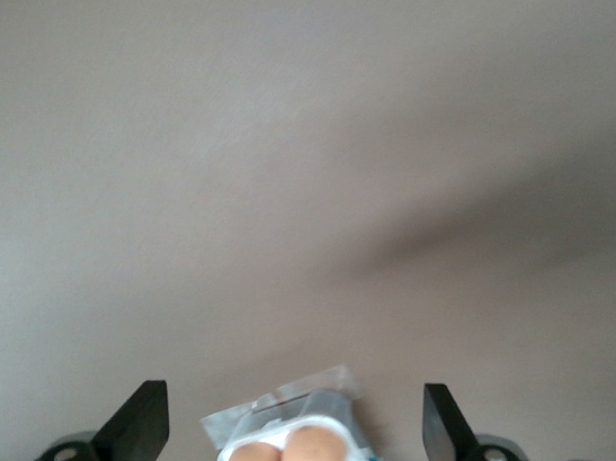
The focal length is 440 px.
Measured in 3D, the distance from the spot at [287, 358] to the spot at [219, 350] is 2.1in.
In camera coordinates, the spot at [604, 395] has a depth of 10.9in.
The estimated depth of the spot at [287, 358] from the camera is 12.5in.
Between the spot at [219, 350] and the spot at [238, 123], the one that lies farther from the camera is the spot at [219, 350].
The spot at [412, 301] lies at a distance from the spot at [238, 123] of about 6.3in.
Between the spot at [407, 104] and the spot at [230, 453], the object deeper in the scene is the spot at [230, 453].
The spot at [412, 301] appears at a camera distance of 11.3in.
